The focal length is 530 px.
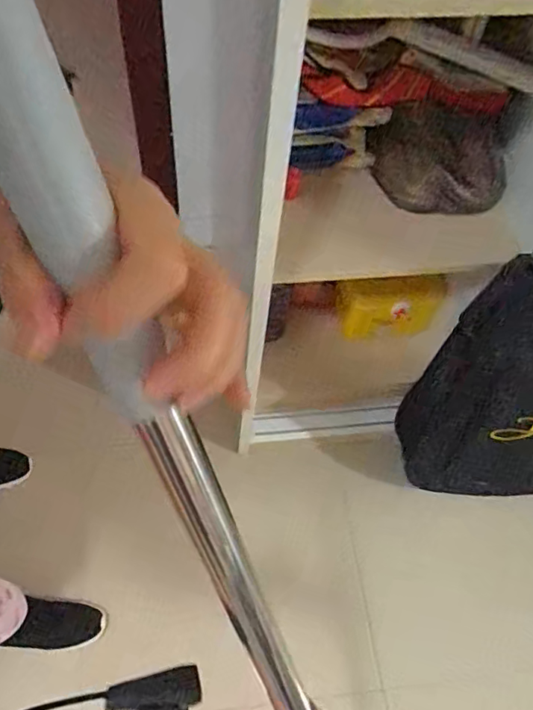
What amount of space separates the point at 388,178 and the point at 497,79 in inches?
8.68

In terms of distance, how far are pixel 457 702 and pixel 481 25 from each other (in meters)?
1.39

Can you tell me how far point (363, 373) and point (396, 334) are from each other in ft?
0.39

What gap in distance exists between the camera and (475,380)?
3.703ft

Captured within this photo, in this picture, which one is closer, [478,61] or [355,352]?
[478,61]

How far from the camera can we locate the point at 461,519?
4.499ft

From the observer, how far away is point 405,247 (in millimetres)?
1104

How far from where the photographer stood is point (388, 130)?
103.5cm

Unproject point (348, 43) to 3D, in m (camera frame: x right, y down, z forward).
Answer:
(0.126, -0.473, 0.966)

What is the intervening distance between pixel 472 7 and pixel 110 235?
618 millimetres

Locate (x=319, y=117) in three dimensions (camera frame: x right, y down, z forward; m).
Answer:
(0.084, -0.379, 0.995)

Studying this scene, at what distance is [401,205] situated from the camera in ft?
3.59

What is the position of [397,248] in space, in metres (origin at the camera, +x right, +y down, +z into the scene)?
(0.251, -0.187, 1.109)

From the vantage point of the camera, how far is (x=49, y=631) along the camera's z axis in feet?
3.16

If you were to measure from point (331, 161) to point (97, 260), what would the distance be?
0.99 meters

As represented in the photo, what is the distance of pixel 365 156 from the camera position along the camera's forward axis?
107.3 centimetres

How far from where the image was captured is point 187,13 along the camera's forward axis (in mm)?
692

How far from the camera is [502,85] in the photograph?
40.56 inches

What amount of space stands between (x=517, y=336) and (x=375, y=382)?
359 mm
